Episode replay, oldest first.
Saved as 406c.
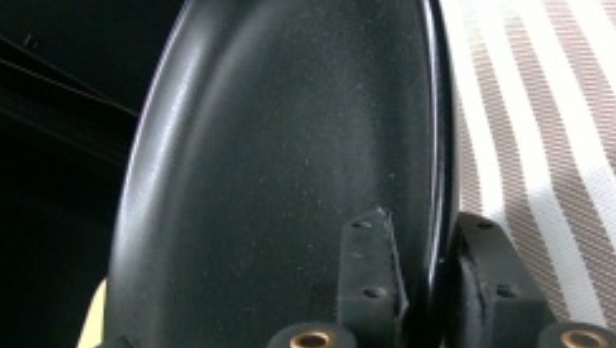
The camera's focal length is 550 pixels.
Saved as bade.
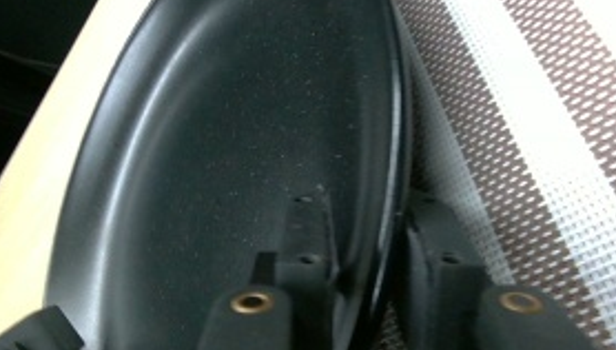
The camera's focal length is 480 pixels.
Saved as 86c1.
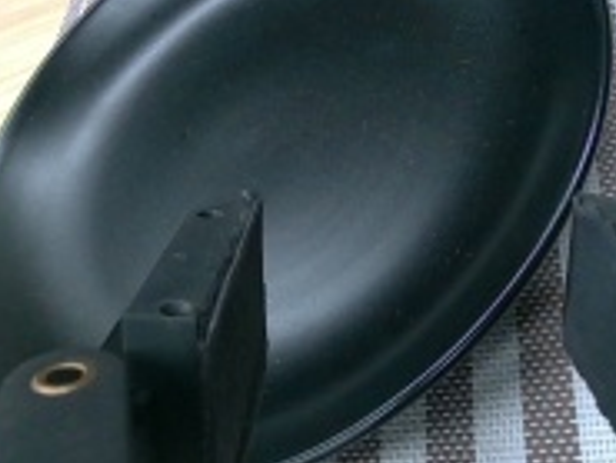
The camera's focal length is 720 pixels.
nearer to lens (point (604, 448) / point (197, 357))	Point (197, 357)
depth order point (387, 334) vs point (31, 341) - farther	Point (31, 341)
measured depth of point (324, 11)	10 inches
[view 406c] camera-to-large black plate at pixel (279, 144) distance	8 inches
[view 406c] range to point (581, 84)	9 inches
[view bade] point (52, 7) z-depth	62 inches
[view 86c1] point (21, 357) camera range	8 inches
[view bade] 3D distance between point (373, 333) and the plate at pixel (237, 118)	5 inches
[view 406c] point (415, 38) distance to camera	4 inches
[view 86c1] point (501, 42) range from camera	8 inches
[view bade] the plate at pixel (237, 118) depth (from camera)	7 inches
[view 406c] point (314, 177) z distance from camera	7 inches
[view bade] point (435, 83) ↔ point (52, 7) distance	70 inches
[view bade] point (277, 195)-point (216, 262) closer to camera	Point (277, 195)
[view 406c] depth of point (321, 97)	7 inches
